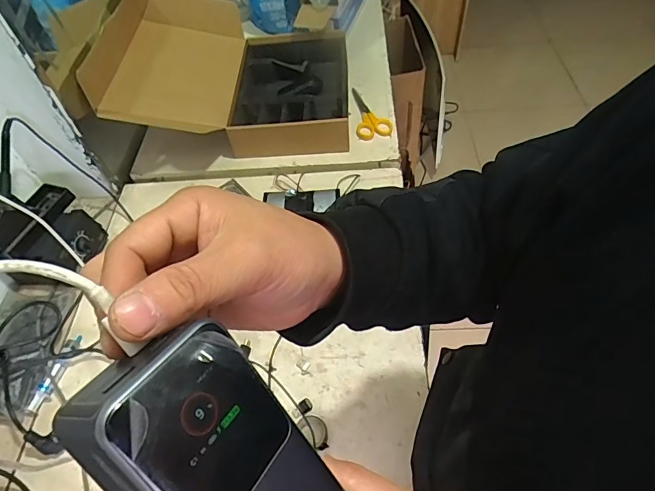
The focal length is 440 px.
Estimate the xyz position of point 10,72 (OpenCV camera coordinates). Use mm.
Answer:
(-472, -258, 658)

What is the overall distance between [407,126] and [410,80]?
171 millimetres

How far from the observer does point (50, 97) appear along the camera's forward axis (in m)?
0.703

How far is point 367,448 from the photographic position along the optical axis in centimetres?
60.5

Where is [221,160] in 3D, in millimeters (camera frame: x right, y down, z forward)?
(-228, -183, 953)

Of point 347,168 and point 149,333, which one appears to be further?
point 347,168

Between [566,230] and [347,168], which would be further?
[347,168]

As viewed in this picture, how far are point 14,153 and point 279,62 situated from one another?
57.0cm

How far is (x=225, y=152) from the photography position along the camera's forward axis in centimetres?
94.9

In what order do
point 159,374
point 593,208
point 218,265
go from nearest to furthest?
point 159,374, point 218,265, point 593,208

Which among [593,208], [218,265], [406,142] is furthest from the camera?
[406,142]

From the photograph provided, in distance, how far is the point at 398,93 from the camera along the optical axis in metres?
1.296

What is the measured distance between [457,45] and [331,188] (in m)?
1.391

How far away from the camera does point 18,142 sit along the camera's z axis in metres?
0.782

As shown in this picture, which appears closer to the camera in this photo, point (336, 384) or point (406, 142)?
point (336, 384)

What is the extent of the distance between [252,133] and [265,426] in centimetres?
80.8

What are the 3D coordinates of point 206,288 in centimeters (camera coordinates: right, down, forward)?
(-4.7, 1.7, 17.0)

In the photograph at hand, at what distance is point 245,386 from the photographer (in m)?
0.162

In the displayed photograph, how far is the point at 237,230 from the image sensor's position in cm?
19.0

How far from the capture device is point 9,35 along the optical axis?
0.612 metres

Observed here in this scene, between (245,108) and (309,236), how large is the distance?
31.75 inches

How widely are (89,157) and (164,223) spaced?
0.744 m

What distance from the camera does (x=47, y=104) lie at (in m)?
0.713
